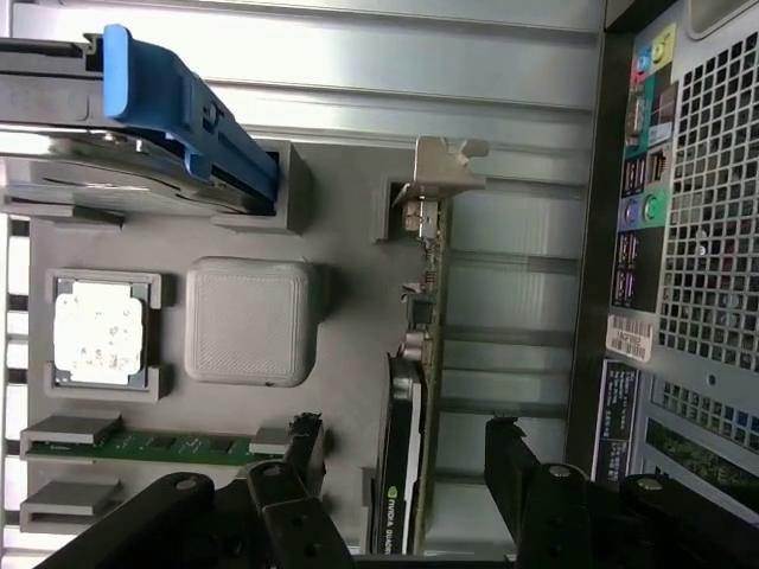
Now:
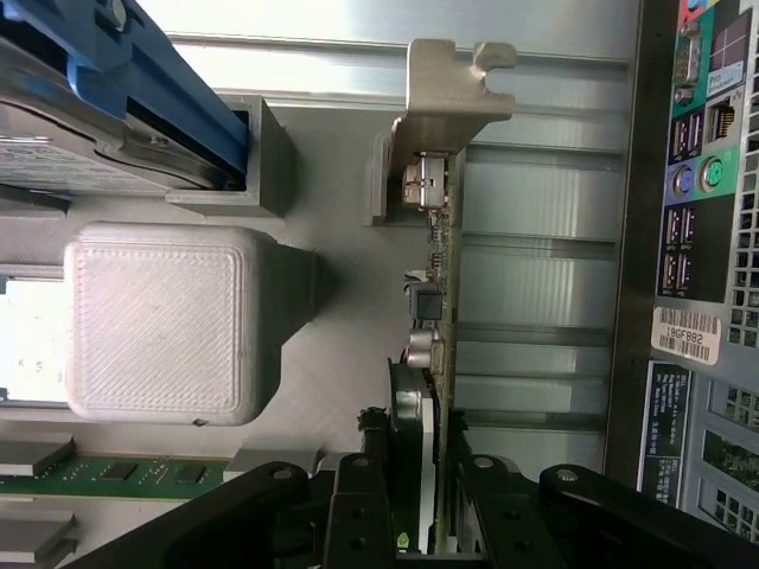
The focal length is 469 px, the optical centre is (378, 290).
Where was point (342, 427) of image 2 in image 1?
[347, 410]
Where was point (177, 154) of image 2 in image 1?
[229, 193]
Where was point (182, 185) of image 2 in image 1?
[224, 211]
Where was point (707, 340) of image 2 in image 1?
[643, 343]
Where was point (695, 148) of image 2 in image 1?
[640, 186]
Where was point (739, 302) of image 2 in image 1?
[665, 313]
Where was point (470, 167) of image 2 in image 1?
[458, 197]
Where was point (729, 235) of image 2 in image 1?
[660, 259]
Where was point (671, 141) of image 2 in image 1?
[624, 178]
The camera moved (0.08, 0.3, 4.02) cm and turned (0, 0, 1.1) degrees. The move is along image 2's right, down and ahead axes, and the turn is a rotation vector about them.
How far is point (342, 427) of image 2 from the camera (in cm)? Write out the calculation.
Match in image 1: (347, 410)
Lens distortion: small
Without the rotation = (347, 410) rotated by (0, 0, -1.1) degrees = (349, 411)
Parallax in y = 411 - 427 = -16 px
Pixels from centre = 411 - 290 = 121 px
Depth = (focal length * move down - pixels from centre * move ahead) / parallax = (469 * 0.3 - 121 * 4.02) / (-16) = (140.7 - 486.42) / (-16) = -345.72 / (-16) = 21.6 cm
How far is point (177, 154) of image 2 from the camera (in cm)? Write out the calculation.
Match in image 1: (229, 193)
Lens distortion: small
Without the rotation = (229, 193) rotated by (0, 0, -1.1) degrees = (227, 196)
Parallax in x = 227 - 177 = 50 px
Pixels from centre = 227 - 378 = -151 px
Depth = (focal length * move right - pixels from centre * move ahead) / parallax = (469 * 0.08 - (-151) * 4.02) / 50 = (37.52 - (-607.02)) / 50 = 644.54 / 50 = 12.9 cm
